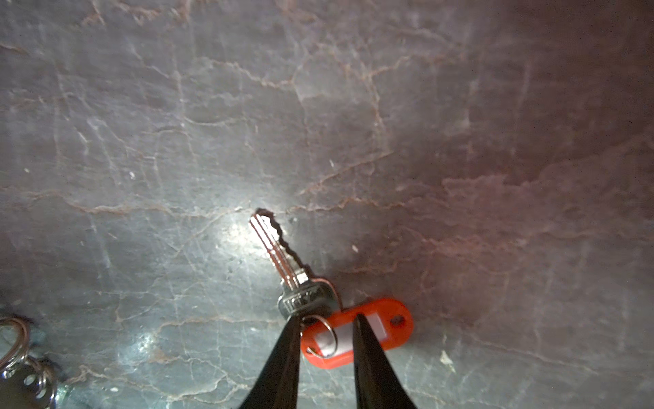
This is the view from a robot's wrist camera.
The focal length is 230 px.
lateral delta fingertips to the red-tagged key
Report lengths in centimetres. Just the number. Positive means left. -0.3
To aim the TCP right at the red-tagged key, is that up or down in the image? down
